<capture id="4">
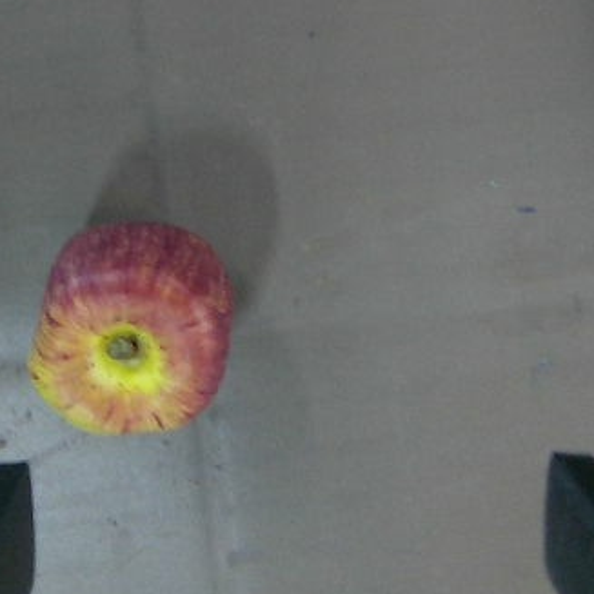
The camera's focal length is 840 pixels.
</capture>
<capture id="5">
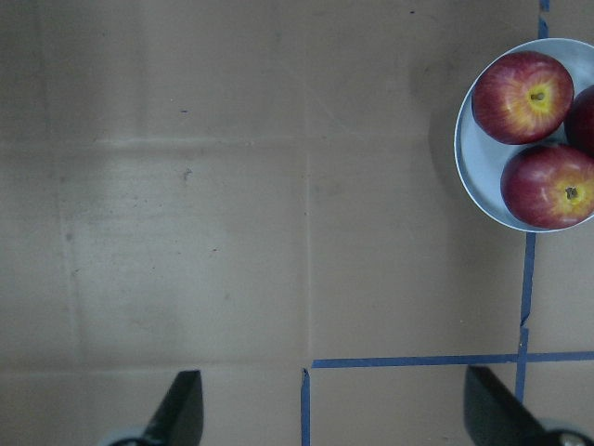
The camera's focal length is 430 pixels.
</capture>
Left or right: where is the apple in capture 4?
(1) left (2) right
1

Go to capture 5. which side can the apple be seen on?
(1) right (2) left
1

